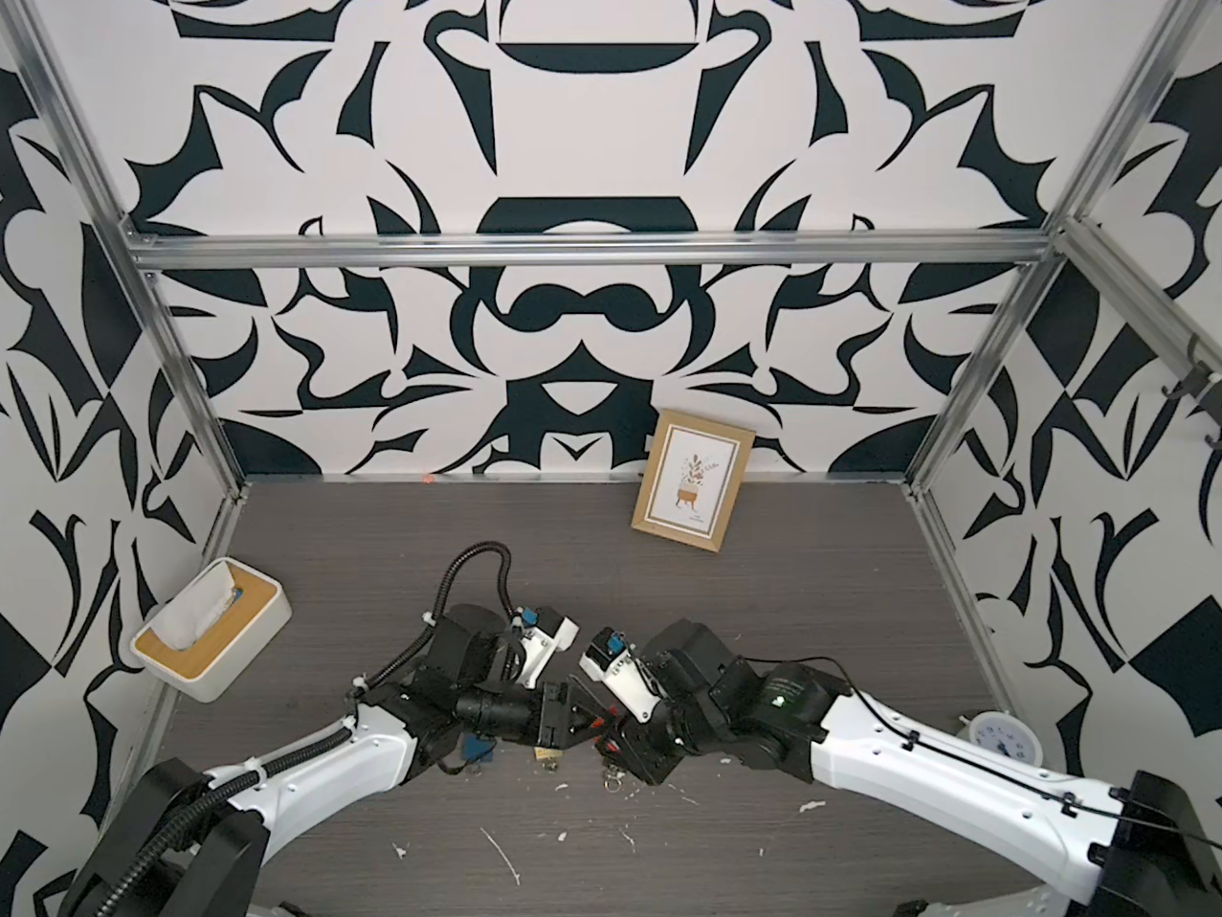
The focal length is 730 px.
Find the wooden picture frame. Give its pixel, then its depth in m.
(695, 477), 1.116 m
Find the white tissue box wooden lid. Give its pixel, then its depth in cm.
(193, 644), 97.2 cm
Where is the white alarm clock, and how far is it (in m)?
(1006, 731), 0.924 m
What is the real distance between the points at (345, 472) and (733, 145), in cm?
78.8
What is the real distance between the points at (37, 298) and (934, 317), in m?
1.159
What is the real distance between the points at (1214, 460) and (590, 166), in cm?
74.9
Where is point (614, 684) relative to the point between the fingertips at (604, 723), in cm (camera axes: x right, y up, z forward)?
0.4, 5.7, -8.3
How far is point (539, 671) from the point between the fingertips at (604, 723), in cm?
10.7
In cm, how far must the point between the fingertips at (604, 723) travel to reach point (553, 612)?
13.5
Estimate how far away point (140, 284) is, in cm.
97.6
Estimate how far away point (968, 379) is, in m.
1.116
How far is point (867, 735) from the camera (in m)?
0.524
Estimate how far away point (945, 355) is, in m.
1.112
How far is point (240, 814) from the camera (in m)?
0.453
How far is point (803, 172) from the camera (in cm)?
89.4
